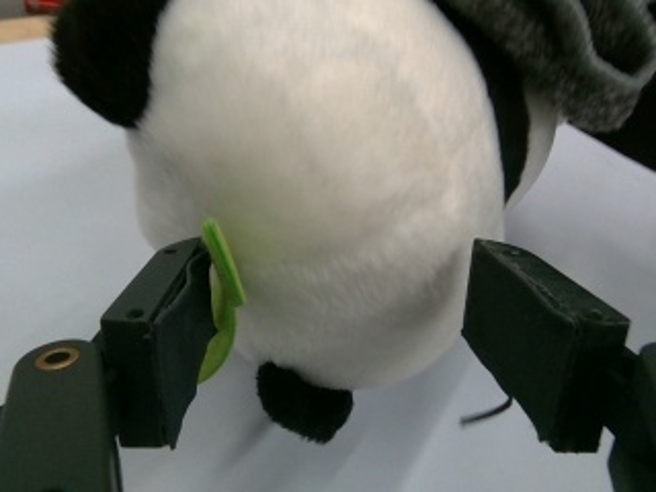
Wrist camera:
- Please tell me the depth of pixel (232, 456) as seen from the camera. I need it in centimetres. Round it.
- 16 cm
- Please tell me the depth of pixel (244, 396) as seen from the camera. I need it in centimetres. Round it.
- 17 cm
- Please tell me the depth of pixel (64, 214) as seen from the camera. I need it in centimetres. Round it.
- 20 cm
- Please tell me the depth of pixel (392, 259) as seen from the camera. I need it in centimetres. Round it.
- 12 cm
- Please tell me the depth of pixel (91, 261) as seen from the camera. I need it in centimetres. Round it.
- 19 cm
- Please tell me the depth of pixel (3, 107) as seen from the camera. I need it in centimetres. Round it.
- 24 cm
